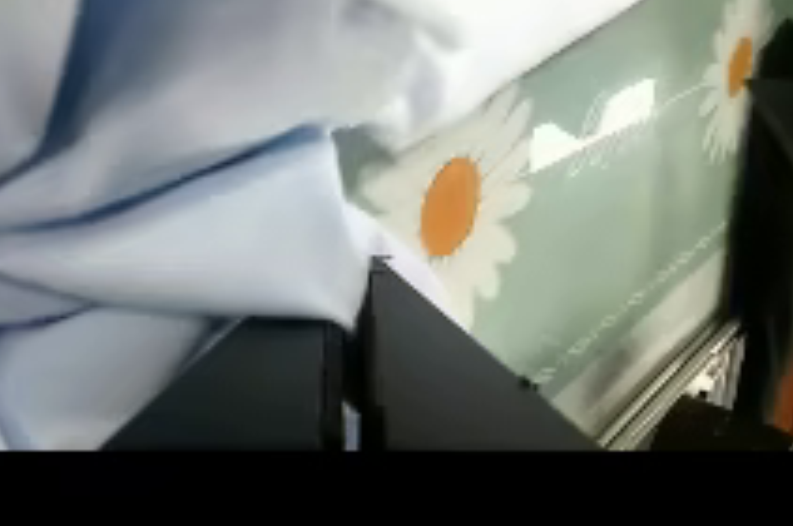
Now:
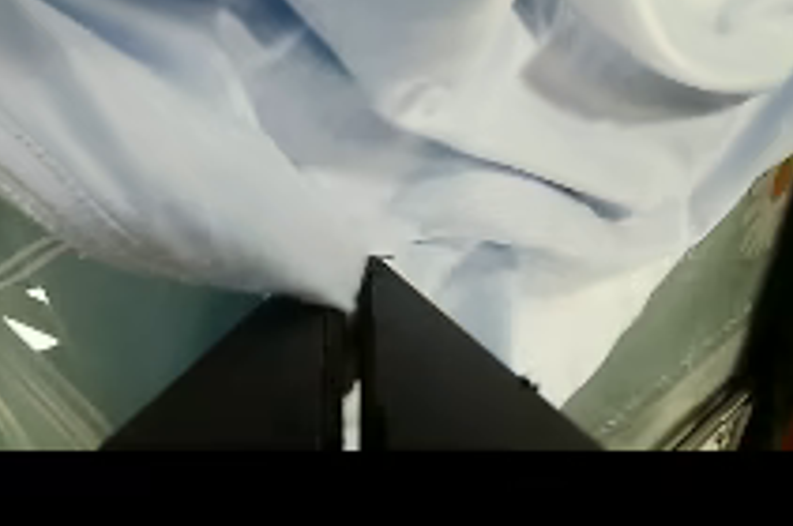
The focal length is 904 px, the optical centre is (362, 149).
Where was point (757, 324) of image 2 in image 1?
[735, 249]
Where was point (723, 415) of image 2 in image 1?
[713, 347]
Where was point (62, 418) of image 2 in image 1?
out of view
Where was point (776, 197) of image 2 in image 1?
[734, 91]
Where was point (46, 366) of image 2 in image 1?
out of view
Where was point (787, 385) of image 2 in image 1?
[777, 312]
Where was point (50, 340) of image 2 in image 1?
out of view
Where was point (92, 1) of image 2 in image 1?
out of view
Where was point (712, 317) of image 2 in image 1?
[683, 229]
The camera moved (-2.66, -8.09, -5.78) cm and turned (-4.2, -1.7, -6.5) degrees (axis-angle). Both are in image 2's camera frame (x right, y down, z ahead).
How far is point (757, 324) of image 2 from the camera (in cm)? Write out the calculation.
In image 1: (735, 249)
Lens distortion: small
With the camera's turn undone = (735, 249) rotated by (4.2, 1.7, 6.5) degrees = (754, 227)
Disparity in y = 227 − 324 = -97 px
Pixels from centre = 227 − 149 = 78 px
Depth = (focal length × move down − pixels from centre × move ahead) ÷ disparity = (904 × (-8.09) − 78 × (-5.78)) ÷ (-97) = (-7313.36 − (-450.84)) ÷ (-97) = -6862.52 ÷ (-97) = 70.7 cm
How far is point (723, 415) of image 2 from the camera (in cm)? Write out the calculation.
In image 1: (713, 347)
Lens distortion: small
With the camera's turn undone = (713, 347) rotated by (4.2, 1.7, 6.5) degrees = (718, 320)
Disparity in y = 320 − 415 = -95 px
Pixels from centre = 320 − 149 = 171 px
Depth = (focal length × move down − pixels from centre × move ahead) ÷ disparity = (904 × (-8.09) − 171 × (-5.78)) ÷ (-95) = (-7313.36 − (-988.38)) ÷ (-95) = -6324.98 ÷ (-95) = 66.6 cm
